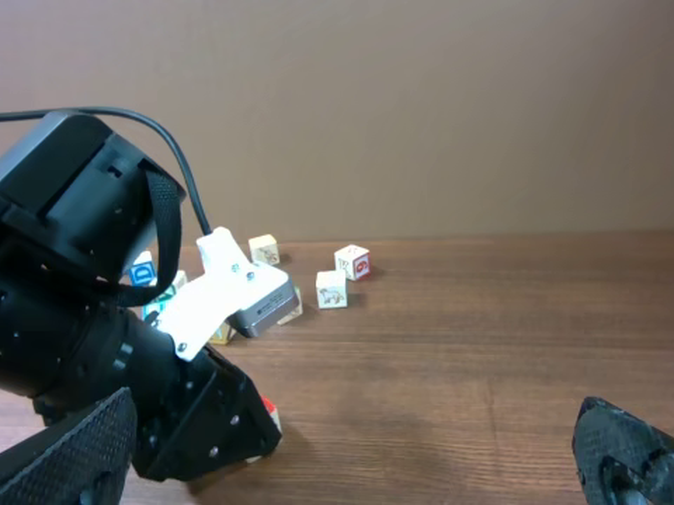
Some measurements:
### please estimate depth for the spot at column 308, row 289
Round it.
53 centimetres

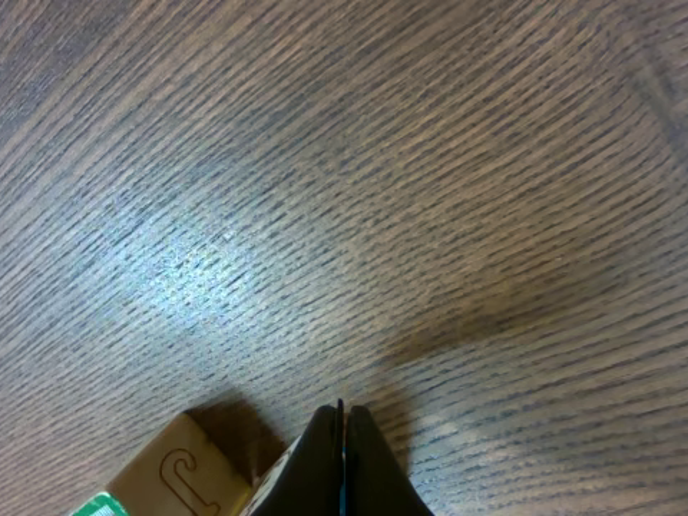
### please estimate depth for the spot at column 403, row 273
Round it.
10 centimetres

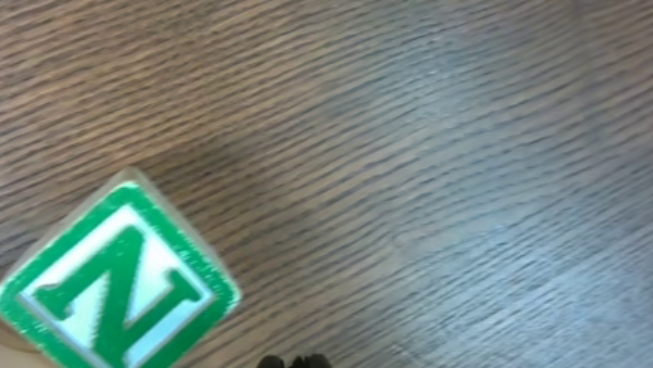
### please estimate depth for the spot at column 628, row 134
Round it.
16 centimetres

